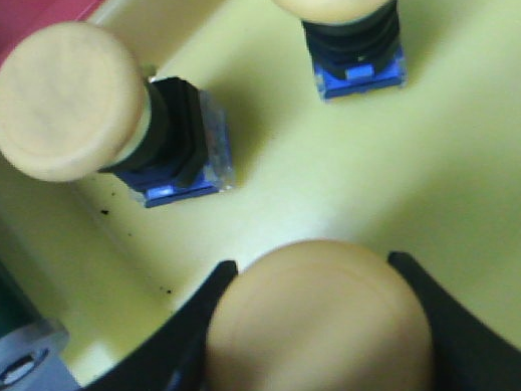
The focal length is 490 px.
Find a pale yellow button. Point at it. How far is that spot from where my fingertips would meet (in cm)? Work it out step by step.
Where the fingertips would meet: at (321, 296), depth: about 11.7 cm
Pale yellow button: at (319, 330), depth: about 8.3 cm
Ahead = object depth - fingertip depth = 8.3 - 11.7 = -3.4 cm
Right of the fingertips: about -0.1 cm
Down from the fingertips: about -0.4 cm
Total distance = sqrt(ahead^2 + right^2 + down^2) = sqrt((-3.4)^2 + (-0.1)^2 + (-0.4)^2) = 3.4 cm
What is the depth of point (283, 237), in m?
0.178
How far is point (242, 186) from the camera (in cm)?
18.4
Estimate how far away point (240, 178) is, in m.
0.184
